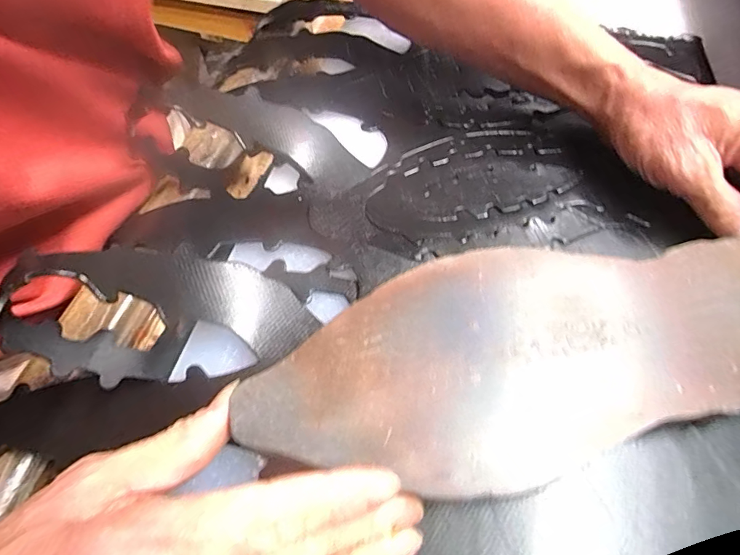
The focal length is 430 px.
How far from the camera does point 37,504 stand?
15.1cm

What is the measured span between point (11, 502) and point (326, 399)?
15.0cm

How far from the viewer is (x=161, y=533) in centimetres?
12.9

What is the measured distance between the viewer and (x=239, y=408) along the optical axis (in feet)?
0.598

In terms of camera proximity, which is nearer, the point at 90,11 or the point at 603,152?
the point at 90,11

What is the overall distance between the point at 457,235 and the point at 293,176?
0.382ft

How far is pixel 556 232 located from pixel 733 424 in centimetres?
13.0

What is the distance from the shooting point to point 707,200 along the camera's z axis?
0.763 ft

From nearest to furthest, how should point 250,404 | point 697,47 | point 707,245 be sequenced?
point 250,404, point 707,245, point 697,47

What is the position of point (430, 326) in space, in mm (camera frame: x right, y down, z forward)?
(29, 23, 203)

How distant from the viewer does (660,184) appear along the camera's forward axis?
9.78 inches

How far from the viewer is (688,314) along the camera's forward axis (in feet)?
0.668

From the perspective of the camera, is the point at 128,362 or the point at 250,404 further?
the point at 128,362

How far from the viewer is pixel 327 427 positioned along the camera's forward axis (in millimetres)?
178

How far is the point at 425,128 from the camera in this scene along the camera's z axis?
1.014 feet

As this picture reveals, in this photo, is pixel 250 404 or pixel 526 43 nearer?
pixel 250 404

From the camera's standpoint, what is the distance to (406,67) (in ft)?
1.143

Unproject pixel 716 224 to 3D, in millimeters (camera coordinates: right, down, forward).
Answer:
(198, -30, 236)

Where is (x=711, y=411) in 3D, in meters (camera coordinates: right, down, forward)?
(0.150, 0.059, 0.181)

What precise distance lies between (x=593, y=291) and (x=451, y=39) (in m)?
0.195

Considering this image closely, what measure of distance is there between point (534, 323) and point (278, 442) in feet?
0.414

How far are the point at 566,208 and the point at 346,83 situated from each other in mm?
195

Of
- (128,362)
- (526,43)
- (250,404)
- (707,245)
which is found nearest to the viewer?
(250,404)
